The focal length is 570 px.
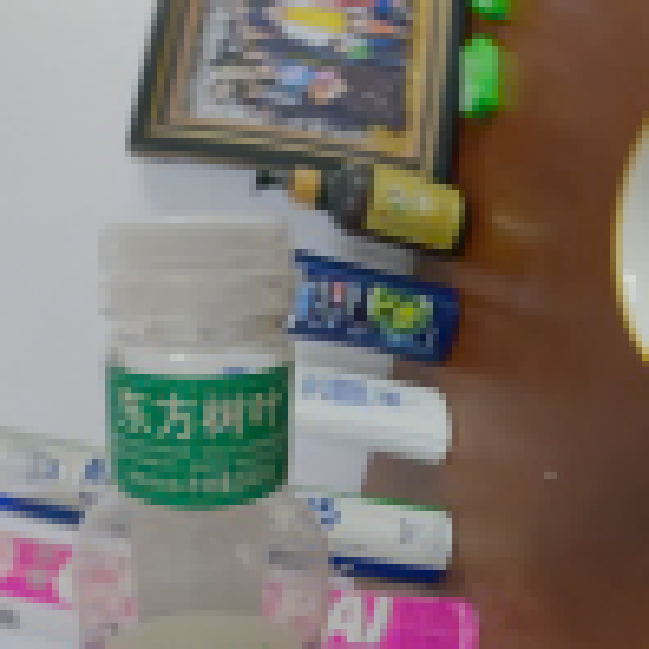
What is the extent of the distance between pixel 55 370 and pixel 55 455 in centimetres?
28.5

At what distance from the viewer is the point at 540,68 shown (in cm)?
41.8

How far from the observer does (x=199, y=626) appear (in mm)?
83

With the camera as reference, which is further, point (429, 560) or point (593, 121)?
point (429, 560)

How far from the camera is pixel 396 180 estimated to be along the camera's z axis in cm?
51.9

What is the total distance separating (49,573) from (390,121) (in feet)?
1.752

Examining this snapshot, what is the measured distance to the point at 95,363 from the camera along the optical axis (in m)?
0.641

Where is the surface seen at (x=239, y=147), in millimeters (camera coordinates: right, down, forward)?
(-82, -189, 584)

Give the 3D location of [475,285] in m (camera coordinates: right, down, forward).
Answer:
(0.136, -0.039, 0.504)

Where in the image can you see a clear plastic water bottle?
(199, 521)

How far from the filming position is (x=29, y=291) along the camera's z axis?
621 mm

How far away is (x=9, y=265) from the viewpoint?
2.012 feet

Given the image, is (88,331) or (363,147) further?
(88,331)

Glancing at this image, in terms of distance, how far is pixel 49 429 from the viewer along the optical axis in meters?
0.636

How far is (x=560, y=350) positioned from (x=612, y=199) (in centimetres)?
10.6

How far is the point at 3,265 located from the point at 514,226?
560 millimetres

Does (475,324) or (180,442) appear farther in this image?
(475,324)

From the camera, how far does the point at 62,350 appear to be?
63.3cm
